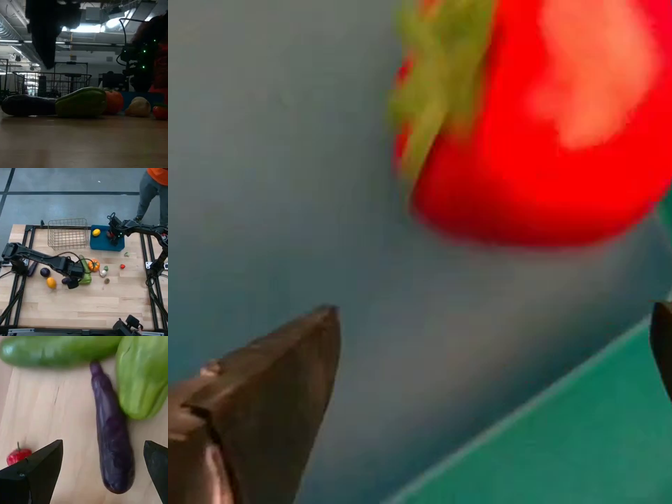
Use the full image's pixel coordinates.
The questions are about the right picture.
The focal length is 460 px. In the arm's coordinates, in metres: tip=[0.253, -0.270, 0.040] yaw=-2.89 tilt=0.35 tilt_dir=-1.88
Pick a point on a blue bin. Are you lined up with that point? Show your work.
Blue bin: pixel (209, 168)
Where the gripper would land: (455, 301)
Offset right in the picture ≈ -0.073 m
Offset up in the picture ≈ 0.041 m
Picture right, in the arm's axes = (cos(yaw), sin(yaw)) = (cos(-2.89), sin(-2.89)) = (-0.969, -0.249)
Picture up, in the arm's axes = (-sin(yaw), cos(yaw)) = (0.249, -0.969)
Move = offset right * picture right + offset up * picture up = -0.073 * (-0.969, -0.249) + 0.041 * (0.249, -0.969) = (0.081, -0.022) m
New position = tip + move = (0.253, -0.270) + (0.081, -0.022) = (0.334, -0.292) m
Distance to move = sqrt(0.081^2 + (-0.022)^2) = 0.084 m
Lined up (within 0.02 m)? 0.084 >= 0.02, so no
